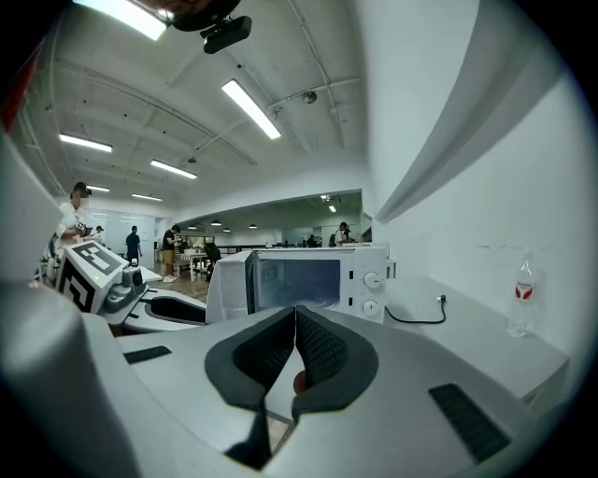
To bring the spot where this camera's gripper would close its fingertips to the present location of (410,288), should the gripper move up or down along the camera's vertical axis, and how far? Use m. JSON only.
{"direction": "down", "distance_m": 0.257}

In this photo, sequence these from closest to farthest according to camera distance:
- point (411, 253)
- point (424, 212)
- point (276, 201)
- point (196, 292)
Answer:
point (424, 212)
point (411, 253)
point (196, 292)
point (276, 201)

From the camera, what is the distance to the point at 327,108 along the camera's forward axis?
71.16 inches

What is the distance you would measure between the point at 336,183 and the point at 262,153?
203.4 centimetres

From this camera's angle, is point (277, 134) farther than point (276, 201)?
No

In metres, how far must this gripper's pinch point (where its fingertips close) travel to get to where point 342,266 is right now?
0.316

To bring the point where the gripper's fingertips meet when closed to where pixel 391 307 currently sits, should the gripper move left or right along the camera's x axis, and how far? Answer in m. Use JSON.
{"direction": "right", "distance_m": 0.445}

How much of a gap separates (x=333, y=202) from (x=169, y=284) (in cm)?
530.0

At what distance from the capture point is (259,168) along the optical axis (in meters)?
3.616

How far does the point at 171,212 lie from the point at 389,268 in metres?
7.452

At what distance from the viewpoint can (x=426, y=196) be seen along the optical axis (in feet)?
2.608

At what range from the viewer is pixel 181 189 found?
5233 millimetres

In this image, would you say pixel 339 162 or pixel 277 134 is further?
pixel 339 162

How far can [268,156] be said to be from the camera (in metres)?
3.354

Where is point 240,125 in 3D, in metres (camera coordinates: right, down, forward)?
(-1.102, -2.163, 2.219)

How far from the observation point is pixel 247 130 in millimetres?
2380

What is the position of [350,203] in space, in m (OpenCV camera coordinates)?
(1.763, -1.135, 4.472)

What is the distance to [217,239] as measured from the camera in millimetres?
5283

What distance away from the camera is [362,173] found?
2586 mm

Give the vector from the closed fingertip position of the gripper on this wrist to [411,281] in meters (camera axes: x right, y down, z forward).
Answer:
(0.791, 0.252, 0.694)

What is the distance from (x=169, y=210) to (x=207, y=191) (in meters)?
2.275

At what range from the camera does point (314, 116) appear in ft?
6.531

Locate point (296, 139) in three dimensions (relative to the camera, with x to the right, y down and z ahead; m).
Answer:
(-0.020, -1.998, 2.566)

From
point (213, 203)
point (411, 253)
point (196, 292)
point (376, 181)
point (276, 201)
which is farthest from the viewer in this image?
point (213, 203)

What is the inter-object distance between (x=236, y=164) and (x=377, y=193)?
3840 millimetres

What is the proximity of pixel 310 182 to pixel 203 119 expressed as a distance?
8.382 feet

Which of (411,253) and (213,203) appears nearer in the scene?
(411,253)
